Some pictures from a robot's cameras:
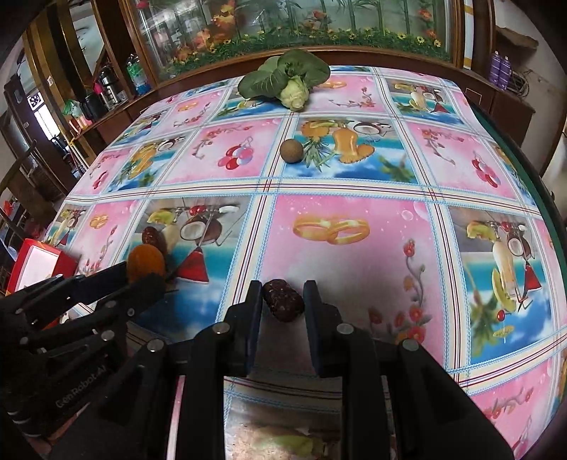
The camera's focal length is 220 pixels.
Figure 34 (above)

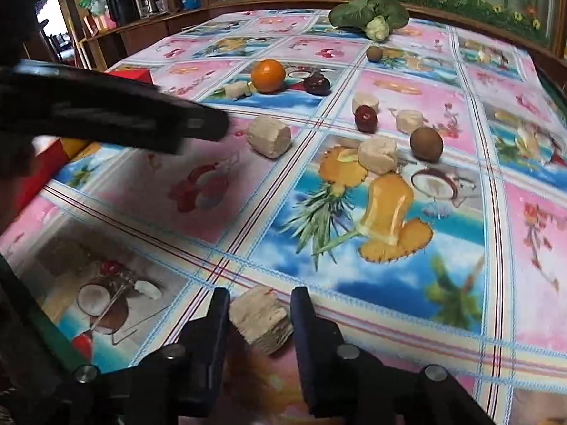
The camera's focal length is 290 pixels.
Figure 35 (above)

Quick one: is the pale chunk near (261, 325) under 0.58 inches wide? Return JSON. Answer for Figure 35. {"value": false}
